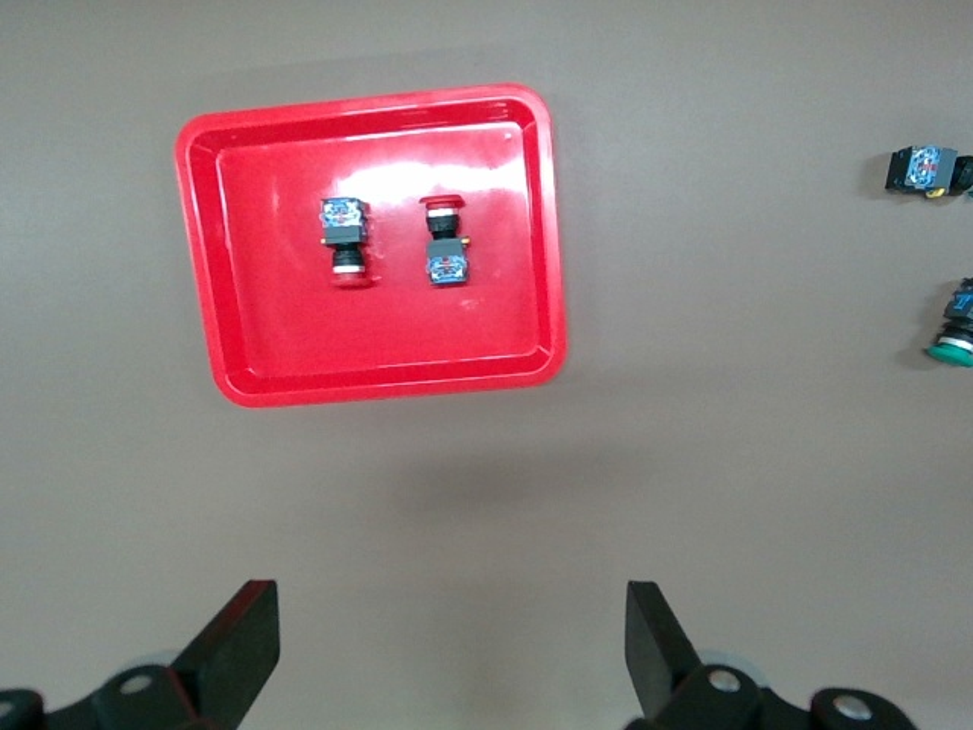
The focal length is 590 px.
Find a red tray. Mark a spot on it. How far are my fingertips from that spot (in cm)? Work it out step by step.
Where the fingertips would meet: pixel (454, 594), depth ≈ 16.4 cm
Red tray: pixel (292, 338), depth ≈ 57.1 cm
Ahead = object depth − fingertip depth = 57.1 − 16.4 = 40.7 cm
Right of the fingertips ≈ -18.2 cm
Down from the fingertips ≈ -9.4 cm
Total distance = √(ahead² + right² + down²) = √(40.7² + (-18.2)² + (-9.4)²) = 45.6 cm
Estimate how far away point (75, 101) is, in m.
0.536
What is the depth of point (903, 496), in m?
0.586
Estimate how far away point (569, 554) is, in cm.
60.6
